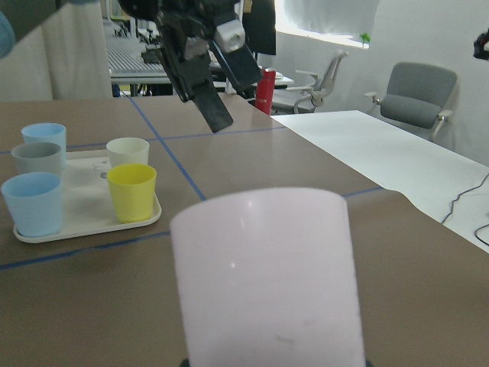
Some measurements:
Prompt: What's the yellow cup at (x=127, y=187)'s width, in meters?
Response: 0.066 meters

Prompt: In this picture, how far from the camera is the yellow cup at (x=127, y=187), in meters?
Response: 0.538 meters

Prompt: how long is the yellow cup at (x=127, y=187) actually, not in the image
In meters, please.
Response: 0.097 meters

